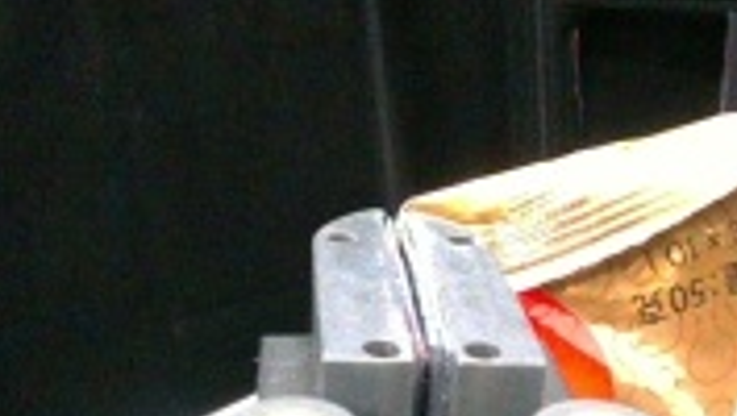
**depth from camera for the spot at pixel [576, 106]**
1.54 m, roughly.

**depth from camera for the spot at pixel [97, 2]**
1.10 m, roughly.

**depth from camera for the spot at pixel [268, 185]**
1.32 m, roughly.

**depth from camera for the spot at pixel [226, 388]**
1.34 m, roughly.

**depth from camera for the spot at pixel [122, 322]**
1.21 m, roughly.

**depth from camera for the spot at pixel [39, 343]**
1.13 m, roughly.

